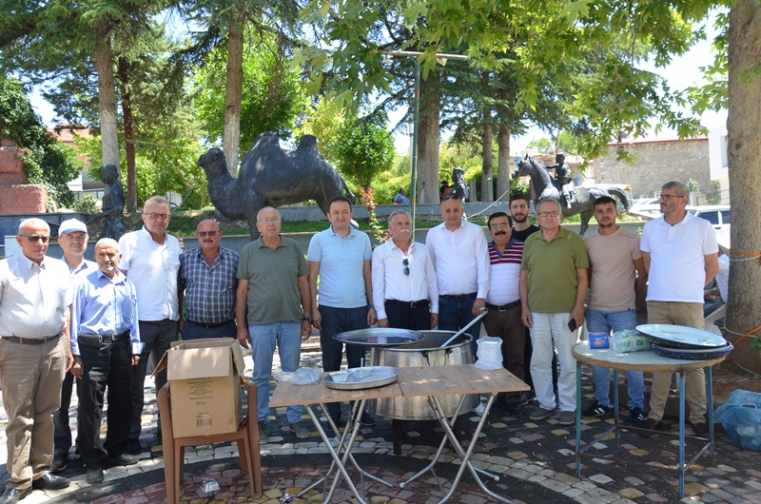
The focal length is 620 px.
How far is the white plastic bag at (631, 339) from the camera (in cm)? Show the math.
Edges: (611, 345), (650, 340)
Physical span ≈ 26.2 cm
Span in the image = √((650 − 611)² + (345 − 340)²) = 39 px
Depth = focal length × physical span / span in the image = 620 × 26.2 / 39 = 416.5 cm
